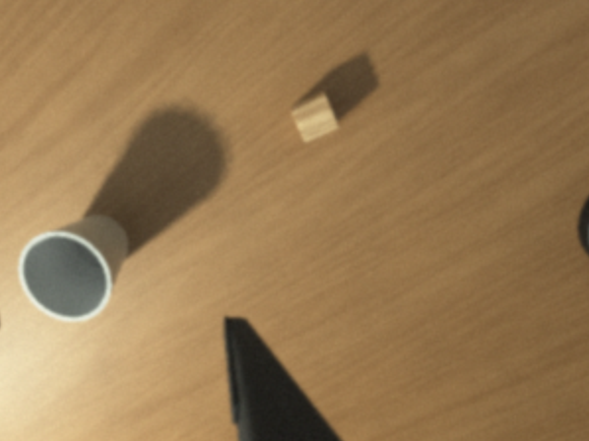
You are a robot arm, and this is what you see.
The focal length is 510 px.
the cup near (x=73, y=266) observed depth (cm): 43.8
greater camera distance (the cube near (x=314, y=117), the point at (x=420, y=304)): point at (x=420, y=304)
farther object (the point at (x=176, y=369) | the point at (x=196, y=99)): point at (x=176, y=369)
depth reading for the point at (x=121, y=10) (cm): 39.6
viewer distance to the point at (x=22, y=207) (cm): 44.2
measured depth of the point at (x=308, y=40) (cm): 40.7
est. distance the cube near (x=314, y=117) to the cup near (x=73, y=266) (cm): 24.7
